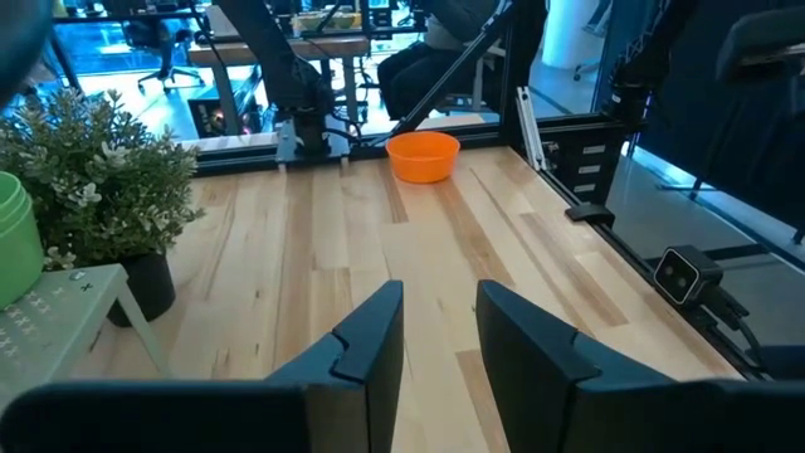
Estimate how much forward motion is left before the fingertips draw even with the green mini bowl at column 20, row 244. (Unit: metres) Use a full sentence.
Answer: The green mini bowl at column 20, row 244 lies ahead of the gripper tips, along the gripper axis, by 0.131 m.
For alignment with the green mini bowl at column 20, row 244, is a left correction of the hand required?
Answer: Yep.
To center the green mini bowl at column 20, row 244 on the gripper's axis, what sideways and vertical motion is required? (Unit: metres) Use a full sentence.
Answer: The gripper should go 0.246 m to the left and 0.037 m down.
